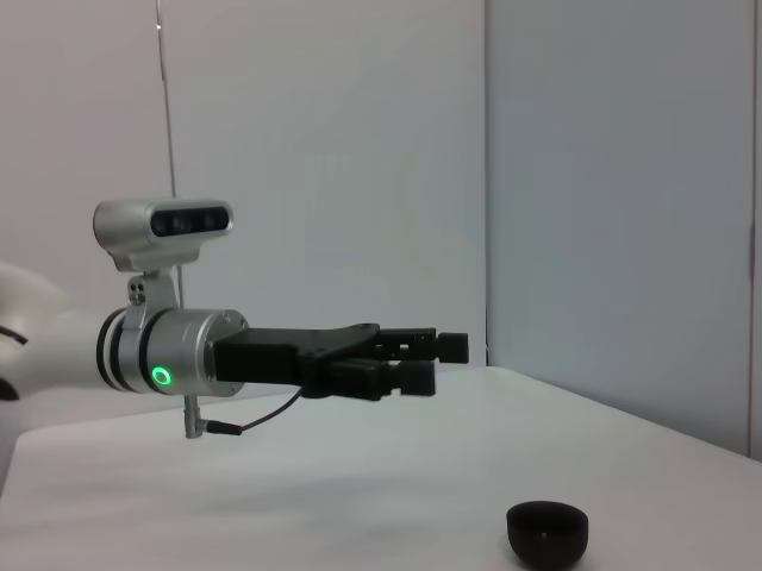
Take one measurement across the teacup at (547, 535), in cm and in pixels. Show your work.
Actual size ≈ 4.6 cm
Edge pixels: (508, 535), (587, 535)
Apparent size = 587 − 508 = 79 px
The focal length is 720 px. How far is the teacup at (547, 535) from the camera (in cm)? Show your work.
Distance from the camera = focal length × actual size / apparent size = 720 × 4.6 / 79 = 41.9 cm
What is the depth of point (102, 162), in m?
0.764
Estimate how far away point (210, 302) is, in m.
0.831
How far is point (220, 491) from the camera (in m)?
0.587
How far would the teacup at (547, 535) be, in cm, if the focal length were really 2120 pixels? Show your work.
Distance from the camera = focal length × actual size / apparent size = 2120 × 4.6 / 79 = 123.4 cm
